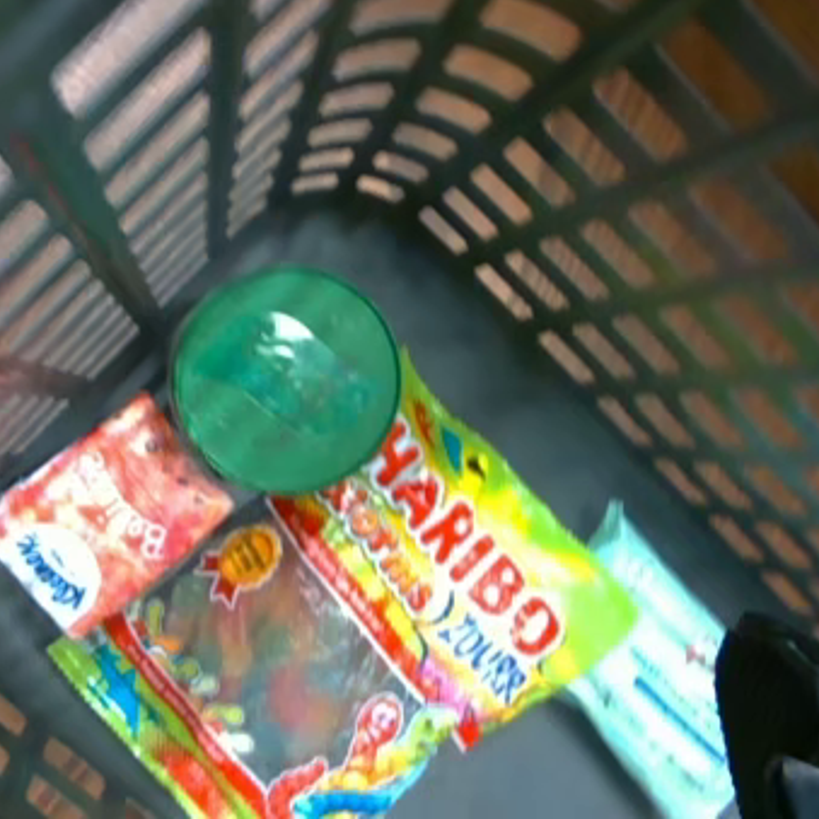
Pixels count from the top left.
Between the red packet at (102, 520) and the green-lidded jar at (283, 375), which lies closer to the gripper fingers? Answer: It's the green-lidded jar that's closer.
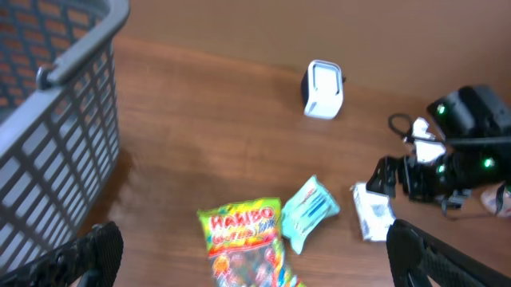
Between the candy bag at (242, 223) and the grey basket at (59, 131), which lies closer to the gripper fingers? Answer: It's the grey basket that's closer.
